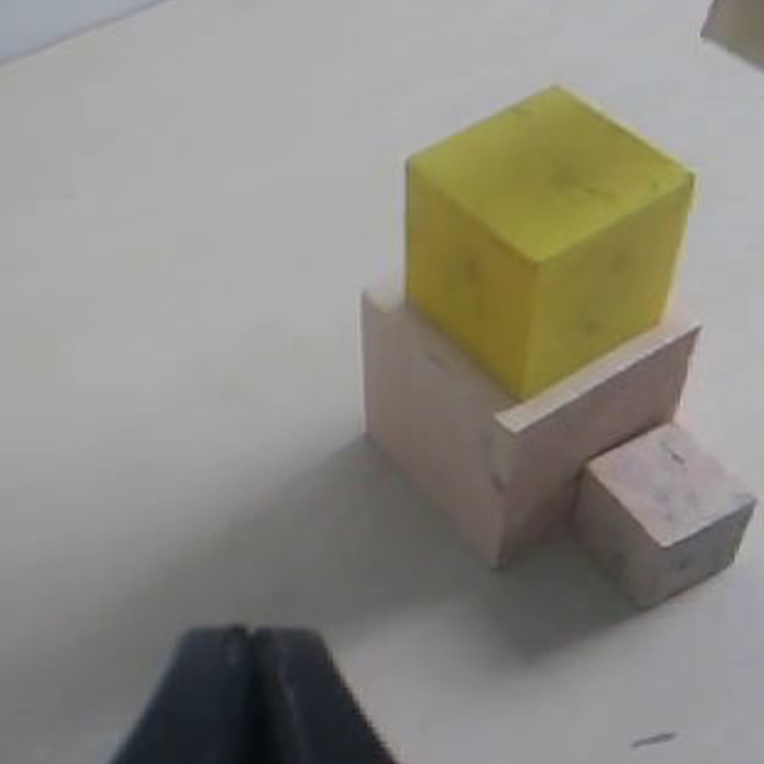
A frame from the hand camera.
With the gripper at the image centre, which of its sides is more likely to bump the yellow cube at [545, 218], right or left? right
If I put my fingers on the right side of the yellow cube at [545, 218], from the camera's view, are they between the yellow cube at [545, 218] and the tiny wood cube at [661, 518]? yes
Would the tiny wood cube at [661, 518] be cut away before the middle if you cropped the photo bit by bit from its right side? yes
